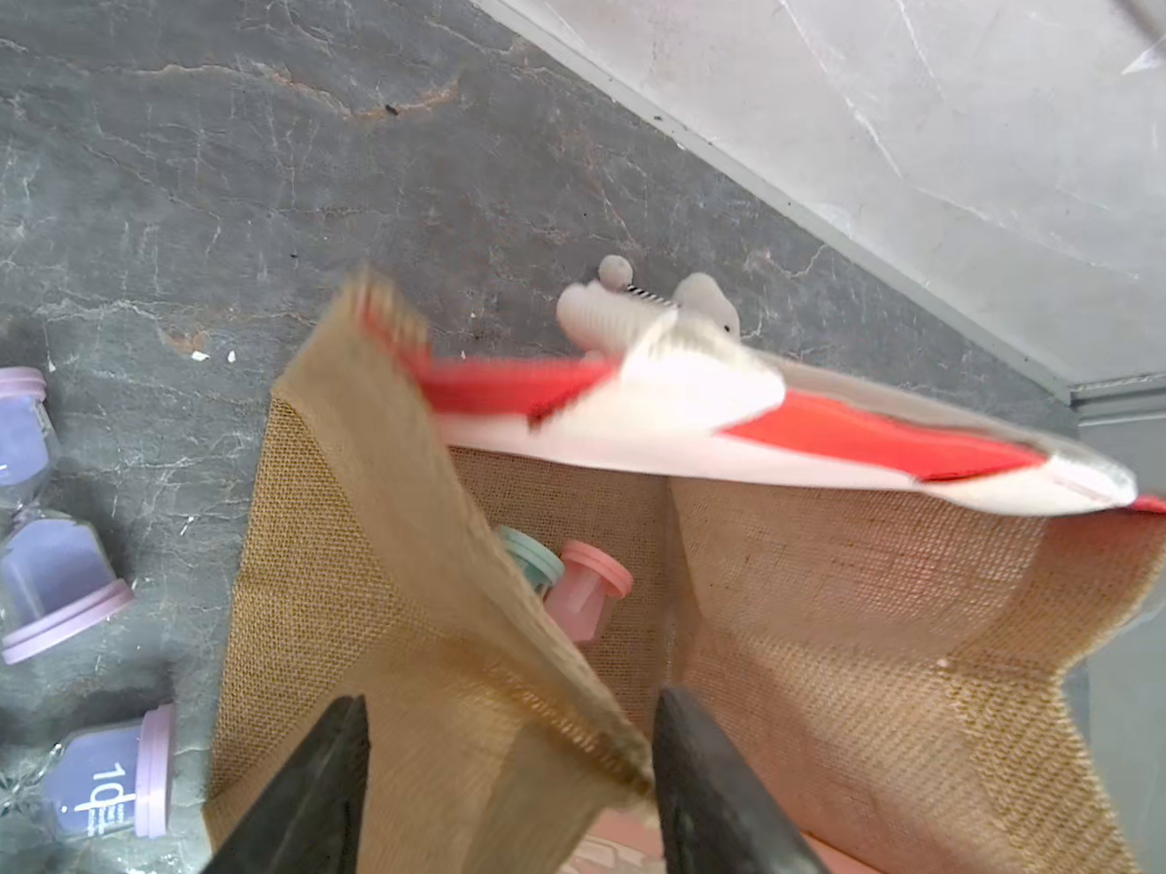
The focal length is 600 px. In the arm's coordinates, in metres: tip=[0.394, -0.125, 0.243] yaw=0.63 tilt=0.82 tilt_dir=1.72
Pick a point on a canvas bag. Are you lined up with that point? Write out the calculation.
Canvas bag: pixel (878, 628)
Going straight down, the gripper lands at: (309, 611)
Error right in the picture ≈ 0.167 m
Error up in the picture ≈ 0.000 m
Picture right, in the arm's axes = (cos(yaw), sin(yaw)) = (cos(0.63), sin(0.63)) = (0.808, 0.589)
Picture up, in the arm's axes = (-sin(yaw), cos(yaw)) = (-0.589, 0.808)
Move = error right × picture right + error up × picture up = 0.167 × (0.808, 0.589) + 0.000 × (-0.589, 0.808) = (0.135, 0.098) m
New position = tip + move = (0.394, -0.125) + (0.135, 0.098) = (0.529, -0.027) m
Length of the move = √(0.135² + 0.098²) = 0.167 m
Lined up (within 0.02 m)? 0.167 ≥ 0.02, so no
